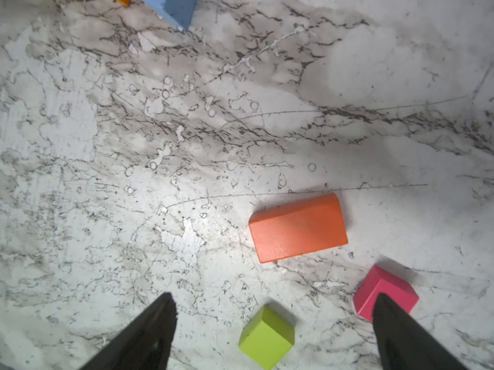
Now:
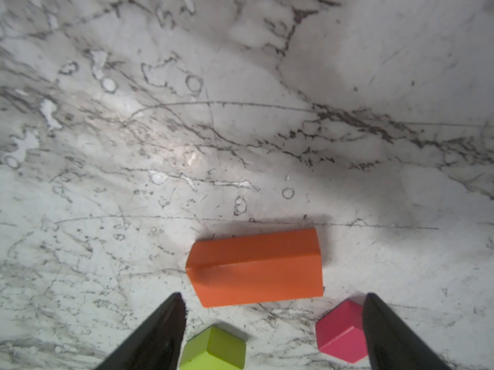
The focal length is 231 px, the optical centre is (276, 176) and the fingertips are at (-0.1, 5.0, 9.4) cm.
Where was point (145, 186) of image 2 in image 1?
[224, 172]
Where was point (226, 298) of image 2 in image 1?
[277, 253]
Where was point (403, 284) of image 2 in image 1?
[418, 244]
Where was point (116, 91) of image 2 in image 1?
[214, 115]
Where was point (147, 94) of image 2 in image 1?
[230, 115]
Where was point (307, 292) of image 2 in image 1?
[335, 239]
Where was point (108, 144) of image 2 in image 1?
[206, 147]
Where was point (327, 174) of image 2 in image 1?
[335, 150]
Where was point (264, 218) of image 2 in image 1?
[298, 189]
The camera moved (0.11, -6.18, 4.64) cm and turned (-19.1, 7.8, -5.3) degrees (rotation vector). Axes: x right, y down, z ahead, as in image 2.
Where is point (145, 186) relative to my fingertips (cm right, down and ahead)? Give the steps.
Same point in image 1: (224, 172)
Lens distortion: small
Without the rotation = (224, 172) rotated by (19.1, -7.8, 5.3) degrees = (189, 82)
Shift in y = 82 - 186 = -104 px
Pixels from centre = 82 - 176 = -94 px
Depth = (focal length * move down - pixels from centre * move ahead) / shift = (231 * (-6.18) - (-94) * 4.64) / (-104) = (-1427.58 - (-436.16)) / (-104) = -991.42 / (-104) = 9.5 cm
Right of the camera = (x - centre x) * depth / focal length = (145 - 276) * 9.5 / 231 = -5.4 cm
Down from the camera = (y - centre y) * depth / focal length = (186 - 176) * 9.5 / 231 = 0.4 cm
From the fingertips = (right, down, depth) - fingertips = (-5.4, 0.4, 9.5) - (-0.1, 5.0, 9.4) = (-5.3, -4.6, 0.1) cm
Would the fingertips close on that exact spot? no
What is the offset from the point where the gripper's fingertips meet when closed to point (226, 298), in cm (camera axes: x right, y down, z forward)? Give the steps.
Same point in image 1: (277, 253)
Lens distortion: small
Without the rotation = (277, 253) rotated by (19.1, -7.8, 5.3) degrees = (243, 172)
Shift in y = 172 - 298 = -126 px
Pixels from centre = 172 - 176 = -4 px
Depth = (focal length * move down - pixels from centre * move ahead) / shift = (231 * (-6.18) - (-4) * 4.64) / (-126) = (-1427.58 - (-18.56)) / (-126) = -1409.02 / (-126) = 11.2 cm
Right of the camera ~ -2.4 cm
Down from the camera ~ 5.5 cm
From the fingertips = (right, down, depth) - fingertips = (-2.4, 5.5, 11.2) - (-0.1, 5.0, 9.4) = (-2.3, 0.5, 1.8) cm
Would the fingertips close on that exact spot? maybe
